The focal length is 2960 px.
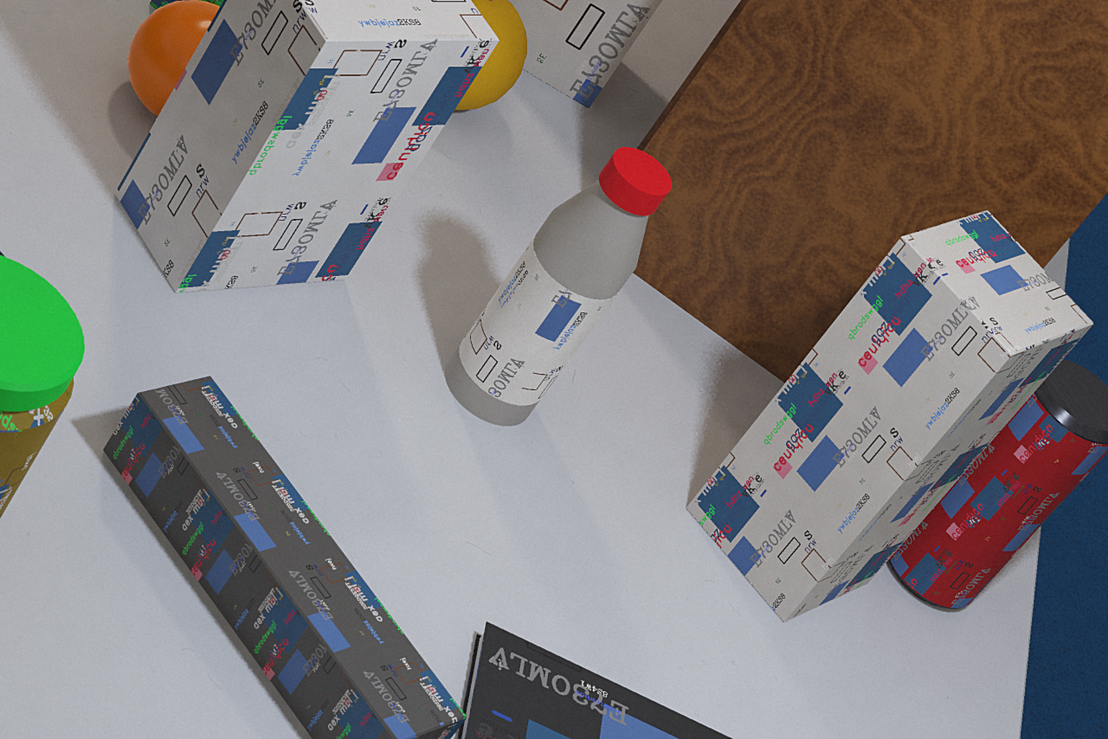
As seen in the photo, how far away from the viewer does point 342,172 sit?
1326 mm

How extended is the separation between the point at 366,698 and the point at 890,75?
445mm

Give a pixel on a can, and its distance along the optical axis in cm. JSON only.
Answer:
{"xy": [1008, 490], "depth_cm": 140.3}

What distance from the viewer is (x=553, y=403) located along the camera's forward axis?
1415 mm

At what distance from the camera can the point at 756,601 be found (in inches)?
54.63

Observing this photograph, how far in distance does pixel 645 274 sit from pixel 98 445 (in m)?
0.38

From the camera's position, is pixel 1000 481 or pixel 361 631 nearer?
pixel 361 631

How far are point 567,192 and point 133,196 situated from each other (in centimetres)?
28.1

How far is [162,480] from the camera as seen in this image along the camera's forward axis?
47.84 inches

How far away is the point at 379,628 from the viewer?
1.19 meters

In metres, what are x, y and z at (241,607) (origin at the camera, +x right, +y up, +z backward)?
(-0.126, -0.096, -1.196)

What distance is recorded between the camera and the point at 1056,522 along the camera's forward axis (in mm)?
3083

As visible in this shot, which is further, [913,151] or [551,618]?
[913,151]

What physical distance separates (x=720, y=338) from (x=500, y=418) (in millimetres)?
186

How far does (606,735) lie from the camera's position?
1257mm

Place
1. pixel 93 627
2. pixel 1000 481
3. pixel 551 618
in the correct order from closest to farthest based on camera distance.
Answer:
pixel 93 627
pixel 551 618
pixel 1000 481

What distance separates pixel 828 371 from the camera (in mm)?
1341

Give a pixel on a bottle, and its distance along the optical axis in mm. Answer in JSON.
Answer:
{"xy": [557, 292], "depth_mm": 1330}

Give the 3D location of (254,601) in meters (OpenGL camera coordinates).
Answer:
(-0.120, -0.093, -1.191)
